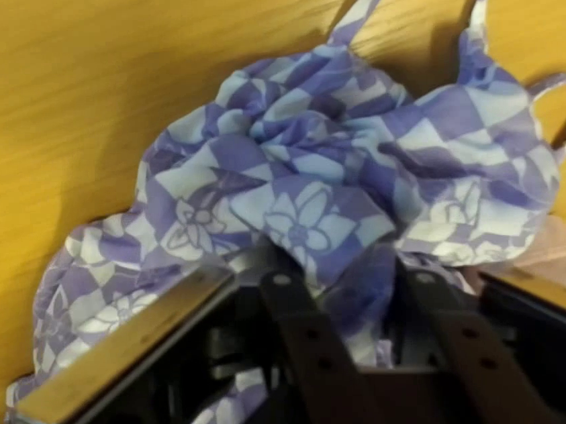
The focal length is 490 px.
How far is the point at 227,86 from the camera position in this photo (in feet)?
0.528

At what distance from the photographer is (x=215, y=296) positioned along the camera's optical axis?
11.7cm

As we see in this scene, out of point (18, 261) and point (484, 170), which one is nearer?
point (484, 170)

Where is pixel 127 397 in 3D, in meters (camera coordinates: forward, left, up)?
(0.086, 0.028, -0.033)

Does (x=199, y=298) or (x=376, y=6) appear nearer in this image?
(x=199, y=298)

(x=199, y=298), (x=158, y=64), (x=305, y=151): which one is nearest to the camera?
(x=199, y=298)

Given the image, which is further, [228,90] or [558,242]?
[558,242]

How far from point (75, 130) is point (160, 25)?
4.9cm

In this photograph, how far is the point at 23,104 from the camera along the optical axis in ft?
0.541

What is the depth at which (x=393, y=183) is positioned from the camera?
142 millimetres

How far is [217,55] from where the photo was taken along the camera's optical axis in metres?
0.169

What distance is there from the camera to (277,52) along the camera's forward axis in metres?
0.172

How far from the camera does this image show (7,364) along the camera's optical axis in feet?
0.729

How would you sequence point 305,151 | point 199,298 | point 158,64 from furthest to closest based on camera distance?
1. point 158,64
2. point 305,151
3. point 199,298

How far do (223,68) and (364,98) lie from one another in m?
0.050

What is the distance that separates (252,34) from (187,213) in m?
0.066

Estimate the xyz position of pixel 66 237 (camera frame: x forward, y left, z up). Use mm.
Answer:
(194, 88, -11)

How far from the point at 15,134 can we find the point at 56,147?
1.4 centimetres

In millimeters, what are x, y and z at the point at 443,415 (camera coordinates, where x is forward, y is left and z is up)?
(86, -27, -34)

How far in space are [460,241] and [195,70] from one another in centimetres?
10.3

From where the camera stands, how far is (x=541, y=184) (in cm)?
15.5

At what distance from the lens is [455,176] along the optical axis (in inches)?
5.93

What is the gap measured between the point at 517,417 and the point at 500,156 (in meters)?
0.094
